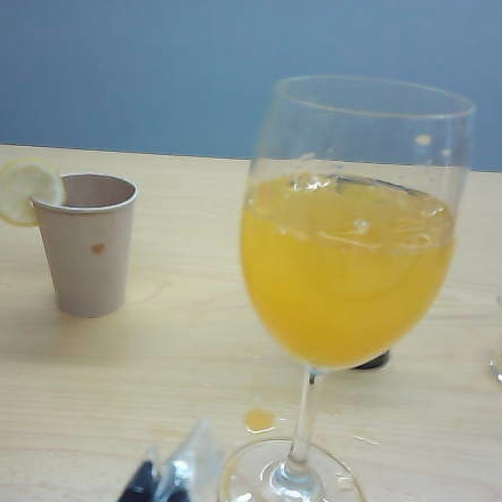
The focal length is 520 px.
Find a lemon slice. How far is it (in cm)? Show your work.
Location: (22, 192)
Opposite edges: (0, 217), (48, 169)
Apparent span = √((48 − 0)² + (217 − 169)²) = 68 px
Physical span ≈ 4.6 cm
Depth = focal length × physical span / apparent span = 520 × 4.6 / 68 = 35.2 cm
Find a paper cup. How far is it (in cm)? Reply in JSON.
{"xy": [90, 242], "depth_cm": 36.2}
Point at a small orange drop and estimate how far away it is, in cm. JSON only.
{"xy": [258, 421], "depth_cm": 31.6}
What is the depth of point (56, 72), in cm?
72.2
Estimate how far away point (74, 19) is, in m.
0.685
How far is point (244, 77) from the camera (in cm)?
71.9
